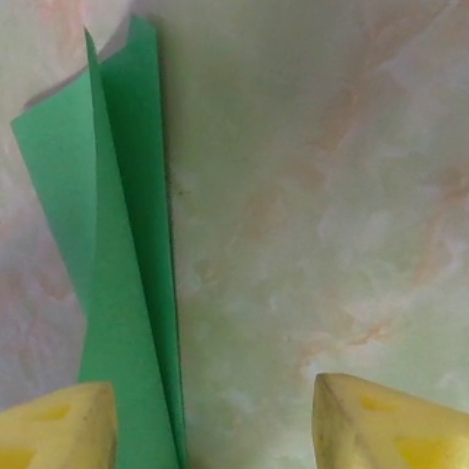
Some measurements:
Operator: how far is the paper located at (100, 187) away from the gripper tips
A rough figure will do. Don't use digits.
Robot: nine centimetres
